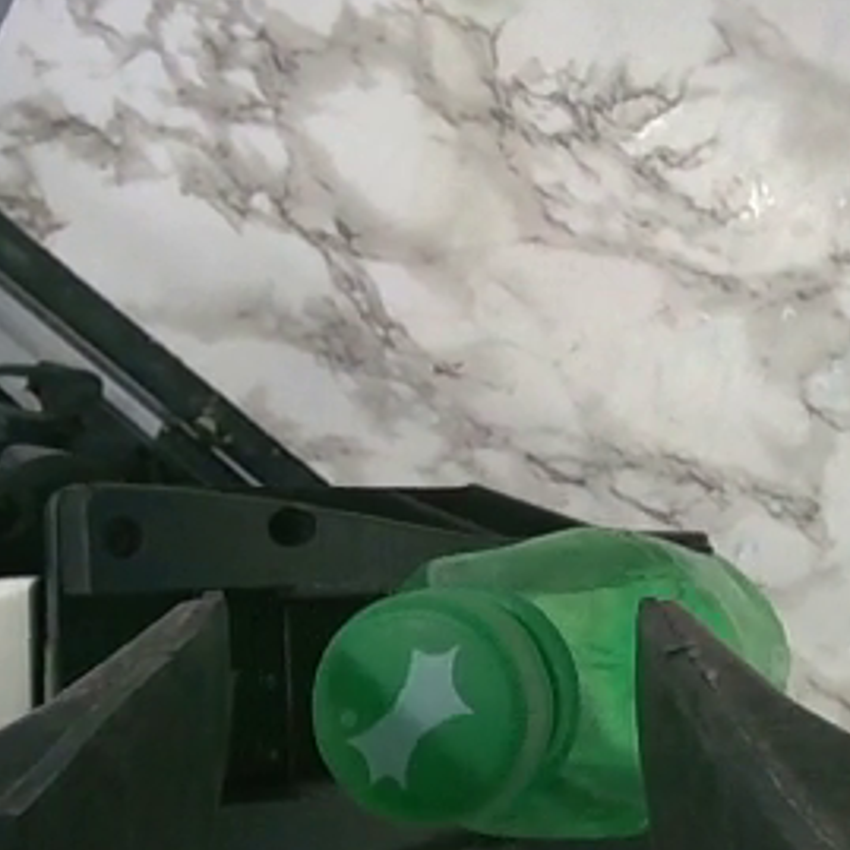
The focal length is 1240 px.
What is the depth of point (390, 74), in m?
0.577
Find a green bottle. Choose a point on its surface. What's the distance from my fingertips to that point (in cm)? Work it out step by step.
Where the fingertips would meet: at (428, 633), depth ≈ 14.9 cm
Green bottle: at (478, 696), depth ≈ 15.3 cm
Ahead = object depth - fingertip depth = 15.3 - 14.9 = 0.4 cm
Right of the fingertips ≈ 0.6 cm
Down from the fingertips ≈ 0.8 cm
Straight-line distance = √(ahead² + right² + down²) = √(0.4² + 0.6² + 0.8²) = 1.1 cm
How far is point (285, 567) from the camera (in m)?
0.245
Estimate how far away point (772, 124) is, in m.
0.490
